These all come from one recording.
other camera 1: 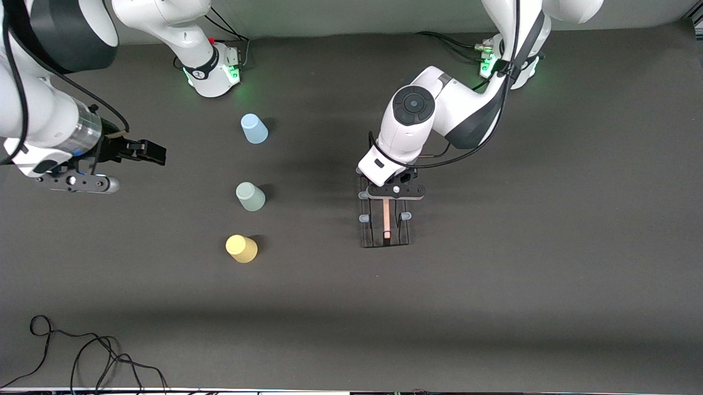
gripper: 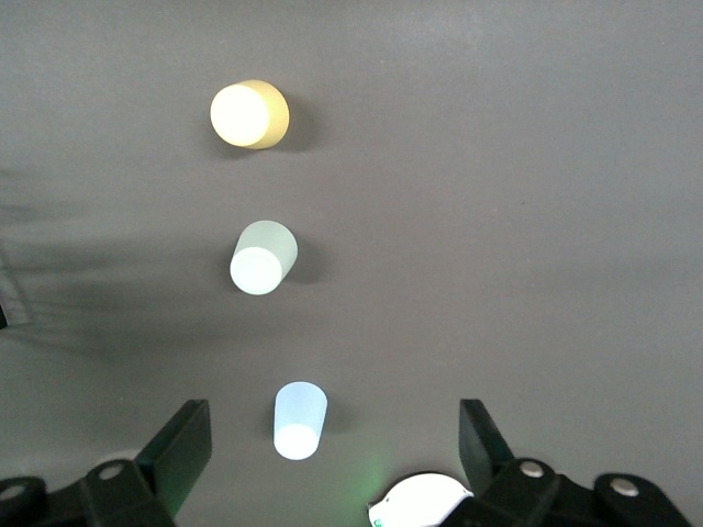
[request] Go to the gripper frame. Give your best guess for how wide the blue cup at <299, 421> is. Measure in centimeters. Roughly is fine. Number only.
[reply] 7
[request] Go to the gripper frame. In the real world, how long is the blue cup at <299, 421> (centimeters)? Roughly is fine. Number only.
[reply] 11
